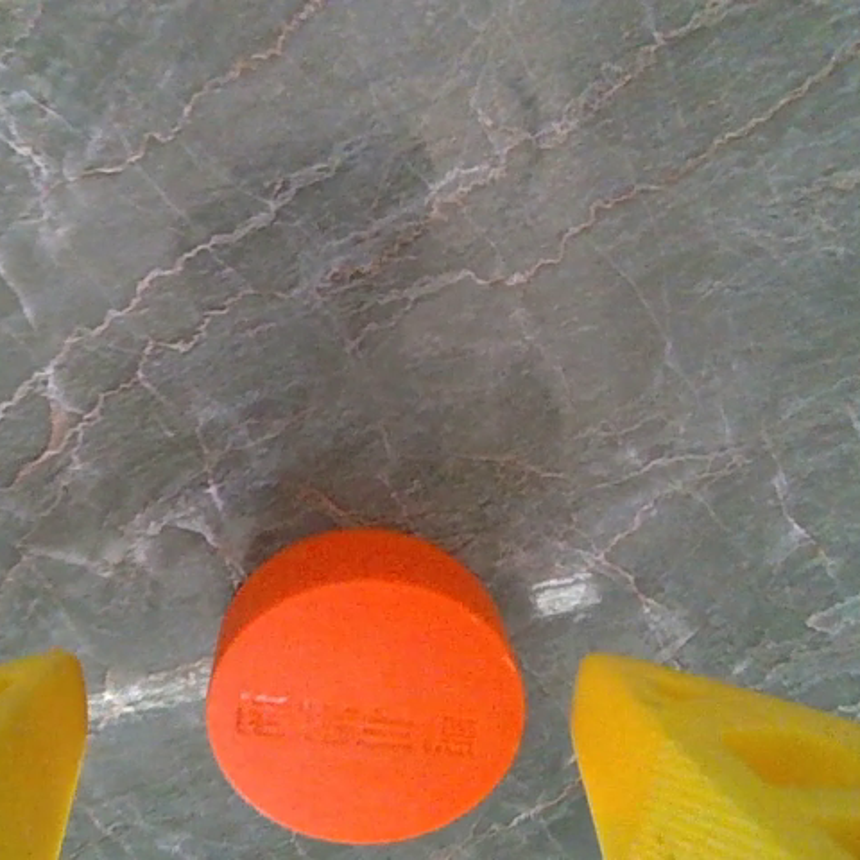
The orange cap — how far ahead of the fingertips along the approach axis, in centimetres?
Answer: 1.2 cm
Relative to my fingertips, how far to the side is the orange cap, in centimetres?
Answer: Right 0.5 cm
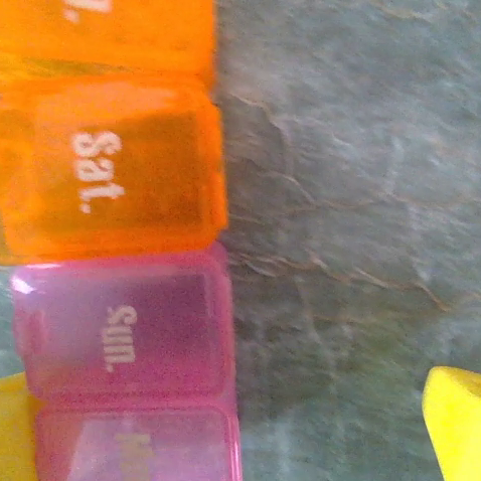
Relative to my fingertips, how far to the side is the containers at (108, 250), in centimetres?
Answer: Left 2.5 cm
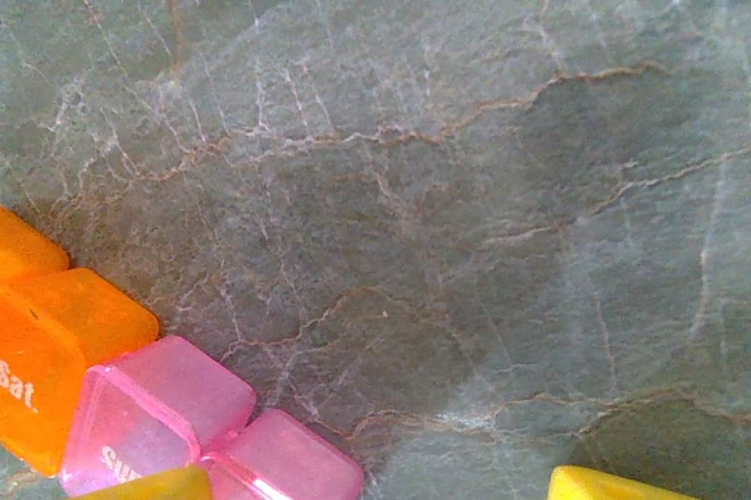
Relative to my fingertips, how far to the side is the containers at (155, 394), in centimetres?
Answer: Left 4.3 cm
